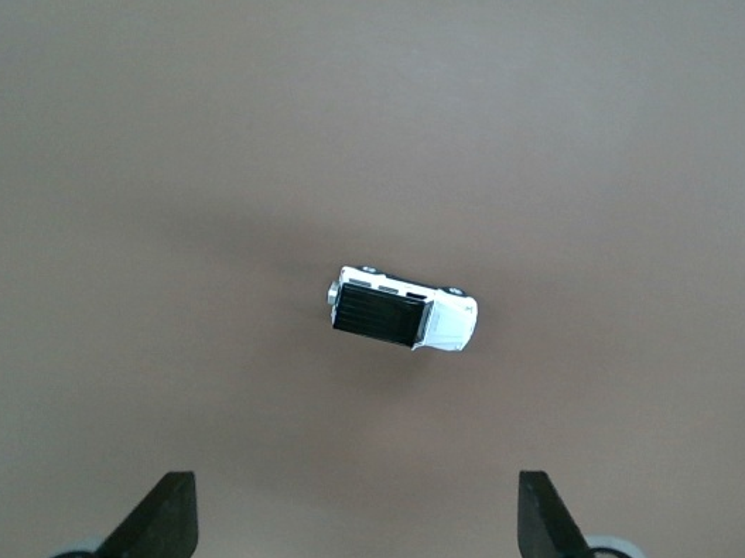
From the viewpoint of this photo, the white jeep toy at pixel (380, 305) is 18.0 in away.
In the eye-in-hand camera, the up/down gap between the gripper's aim and the white jeep toy at pixel (380, 305) is 0.5 in up.
